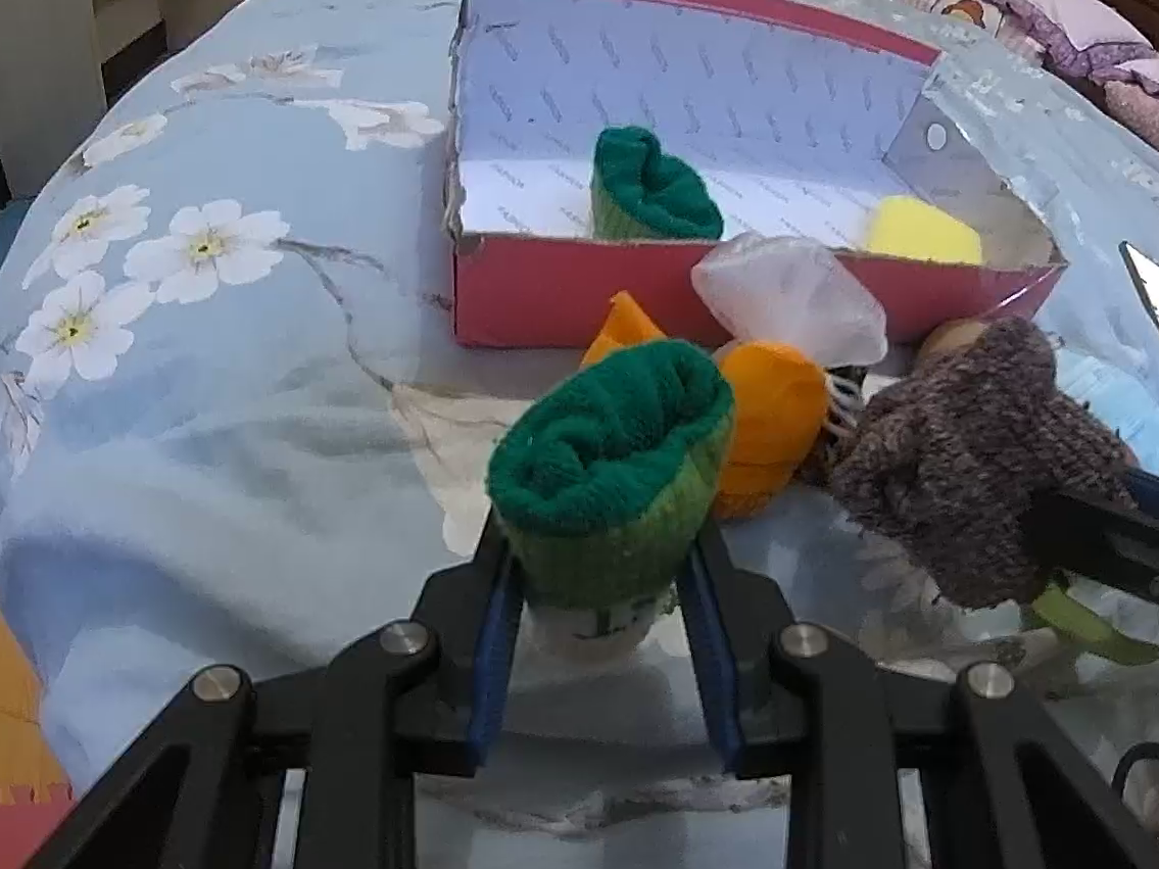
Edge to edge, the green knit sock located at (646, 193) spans 3.7 cm.
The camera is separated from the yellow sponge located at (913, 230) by 27.5 cm.
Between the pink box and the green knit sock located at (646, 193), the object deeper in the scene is the pink box.
